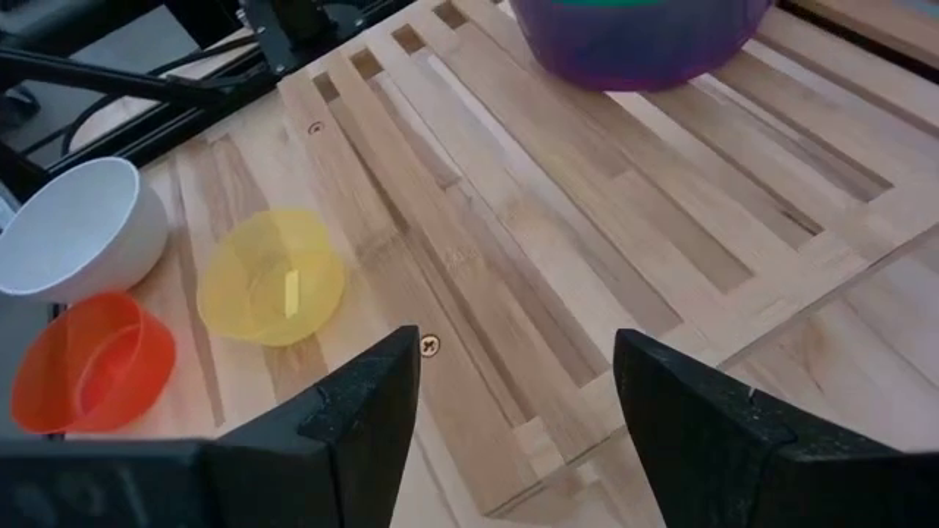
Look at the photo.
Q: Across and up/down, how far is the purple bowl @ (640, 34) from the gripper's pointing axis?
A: right: 4.6 centimetres; up: 7.4 centimetres
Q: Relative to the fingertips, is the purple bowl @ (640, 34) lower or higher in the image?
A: higher
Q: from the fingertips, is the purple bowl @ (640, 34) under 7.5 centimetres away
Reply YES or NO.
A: NO
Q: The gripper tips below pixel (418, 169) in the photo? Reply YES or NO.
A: YES
